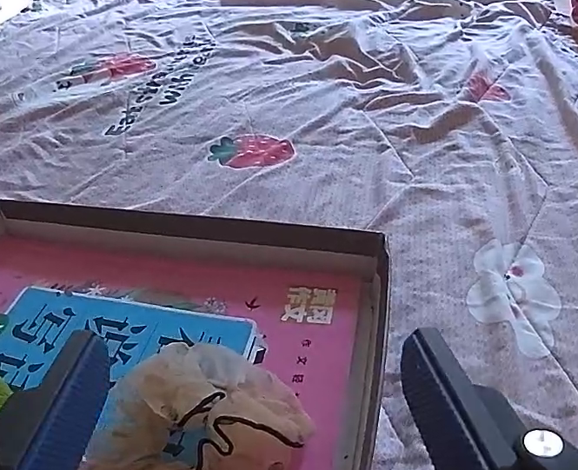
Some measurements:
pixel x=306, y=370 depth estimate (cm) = 28.2
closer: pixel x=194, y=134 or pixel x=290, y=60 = pixel x=194, y=134
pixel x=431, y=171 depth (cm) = 44.5
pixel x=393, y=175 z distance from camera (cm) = 44.1
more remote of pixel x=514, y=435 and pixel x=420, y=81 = pixel x=420, y=81
